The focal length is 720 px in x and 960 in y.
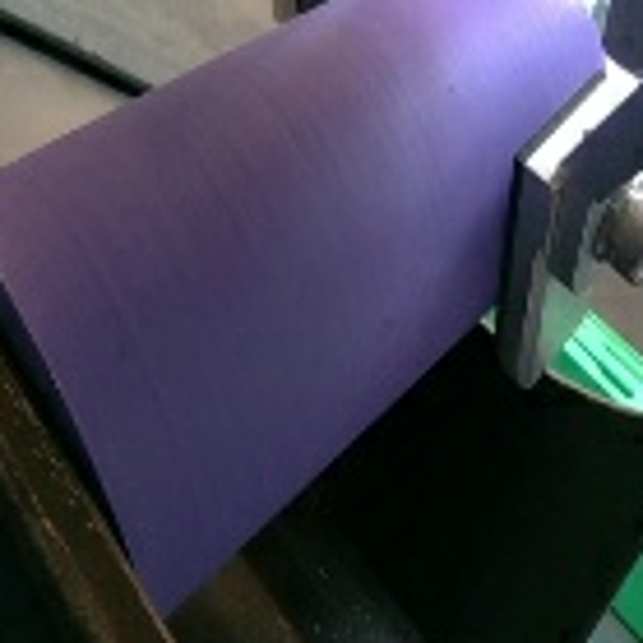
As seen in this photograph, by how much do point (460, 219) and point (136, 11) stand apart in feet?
0.99

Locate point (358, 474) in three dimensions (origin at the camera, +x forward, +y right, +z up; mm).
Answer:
(167, 9, -27)

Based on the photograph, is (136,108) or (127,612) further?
(136,108)

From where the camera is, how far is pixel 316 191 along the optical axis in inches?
3.90

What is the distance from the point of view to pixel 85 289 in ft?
0.29

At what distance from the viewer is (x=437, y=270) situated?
0.356ft

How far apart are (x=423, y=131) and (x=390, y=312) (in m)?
0.02

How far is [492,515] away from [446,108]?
70mm

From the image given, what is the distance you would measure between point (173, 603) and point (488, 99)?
0.232 ft

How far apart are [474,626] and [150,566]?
8.4 centimetres

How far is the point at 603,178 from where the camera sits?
0.10 meters

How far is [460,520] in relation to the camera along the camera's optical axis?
0.15 meters

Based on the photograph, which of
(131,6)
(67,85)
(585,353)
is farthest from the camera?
(131,6)

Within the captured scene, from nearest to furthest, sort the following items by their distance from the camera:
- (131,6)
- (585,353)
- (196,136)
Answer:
(196,136)
(585,353)
(131,6)

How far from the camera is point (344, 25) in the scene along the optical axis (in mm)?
112

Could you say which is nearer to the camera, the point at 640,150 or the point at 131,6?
the point at 640,150

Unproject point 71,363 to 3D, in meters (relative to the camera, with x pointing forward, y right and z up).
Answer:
(0.085, -0.028, -0.004)

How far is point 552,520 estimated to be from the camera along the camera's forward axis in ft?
0.46

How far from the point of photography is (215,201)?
95 millimetres

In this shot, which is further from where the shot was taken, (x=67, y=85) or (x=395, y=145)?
(x=67, y=85)

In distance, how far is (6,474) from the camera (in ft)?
0.26

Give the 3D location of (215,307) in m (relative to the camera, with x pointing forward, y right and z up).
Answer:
(0.092, -0.013, 0.001)
